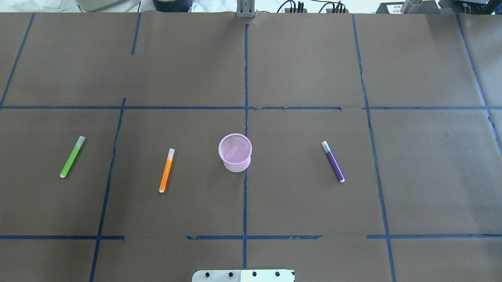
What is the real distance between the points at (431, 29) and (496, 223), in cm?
69.7
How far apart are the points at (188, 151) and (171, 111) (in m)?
0.151
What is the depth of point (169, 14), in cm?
103.7
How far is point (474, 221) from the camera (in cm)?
78.2
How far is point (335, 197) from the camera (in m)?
0.797
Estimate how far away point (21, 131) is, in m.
0.858
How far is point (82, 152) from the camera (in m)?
0.832
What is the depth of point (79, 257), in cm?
73.4
